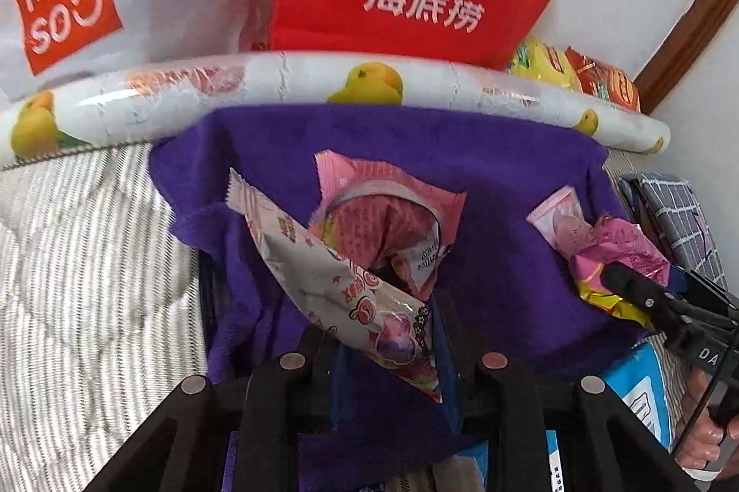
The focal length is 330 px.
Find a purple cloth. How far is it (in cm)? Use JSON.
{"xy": [508, 284], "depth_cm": 21.3}
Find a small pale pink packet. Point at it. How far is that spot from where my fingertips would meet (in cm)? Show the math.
Where the fingertips would meet: pixel (390, 300), depth ≈ 13.1 cm
Small pale pink packet: pixel (374, 317), depth ≈ 10.0 cm
Ahead = object depth - fingertip depth = 10.0 - 13.1 = -3.1 cm
Right of the fingertips ≈ -0.5 cm
Down from the fingertips ≈ -0.3 cm
Distance = √(ahead² + right² + down²) = √((-3.1)² + (-0.5)² + (-0.3)²) = 3.2 cm
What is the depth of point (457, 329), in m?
0.09
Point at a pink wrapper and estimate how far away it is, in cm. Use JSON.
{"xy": [377, 216], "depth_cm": 15.4}
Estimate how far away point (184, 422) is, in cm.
5.0
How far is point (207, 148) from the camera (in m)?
0.16
